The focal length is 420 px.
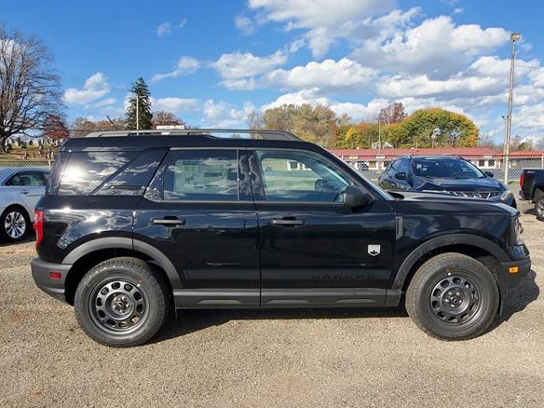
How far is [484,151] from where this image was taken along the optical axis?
71.4 meters

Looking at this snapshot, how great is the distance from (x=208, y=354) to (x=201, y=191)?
1.43 metres

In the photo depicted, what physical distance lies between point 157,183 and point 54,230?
3.23 feet

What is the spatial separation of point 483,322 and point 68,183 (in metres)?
3.99

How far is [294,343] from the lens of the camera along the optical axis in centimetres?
382

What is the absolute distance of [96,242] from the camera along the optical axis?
3.72 m

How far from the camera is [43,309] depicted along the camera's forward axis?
4.68m

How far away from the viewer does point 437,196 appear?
4338 millimetres

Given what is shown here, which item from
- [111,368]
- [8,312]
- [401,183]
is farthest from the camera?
[401,183]

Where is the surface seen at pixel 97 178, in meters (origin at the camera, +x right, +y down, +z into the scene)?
(-1.59, -0.23, 3.85)

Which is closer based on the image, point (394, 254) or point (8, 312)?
point (394, 254)

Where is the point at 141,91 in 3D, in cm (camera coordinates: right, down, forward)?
(-2323, -1991, 7525)

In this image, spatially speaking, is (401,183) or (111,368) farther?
(401,183)

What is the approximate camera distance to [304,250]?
3724 millimetres

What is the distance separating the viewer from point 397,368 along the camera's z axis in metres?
3.38

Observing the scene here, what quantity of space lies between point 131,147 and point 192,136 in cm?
56

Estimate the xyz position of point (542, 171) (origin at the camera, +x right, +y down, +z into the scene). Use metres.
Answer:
(6.58, -0.78, 10.19)

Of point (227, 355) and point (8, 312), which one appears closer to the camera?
point (227, 355)

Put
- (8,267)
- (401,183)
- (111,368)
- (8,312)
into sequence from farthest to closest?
(401,183)
(8,267)
(8,312)
(111,368)

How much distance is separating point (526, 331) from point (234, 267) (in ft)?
9.47

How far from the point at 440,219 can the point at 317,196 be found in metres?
1.13

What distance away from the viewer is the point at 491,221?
152 inches

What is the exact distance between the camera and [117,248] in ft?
12.3
